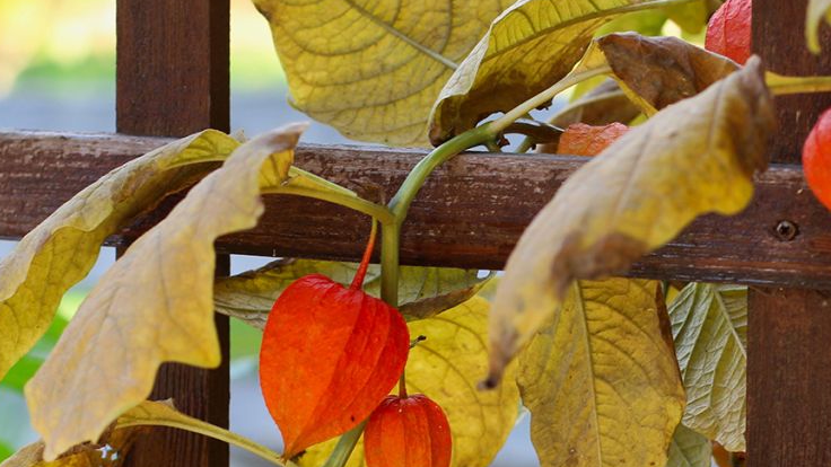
The real-world length of the red physalis husk at (x=330, y=359) comes to approximately 70 mm.
The width across the red physalis husk at (x=330, y=359) works out to 43 mm.
The red physalis husk at (x=330, y=359) is at a depth of 689 mm.
Along the camera's viewing axis, the green leaf at (x=151, y=301) is 630 mm out.
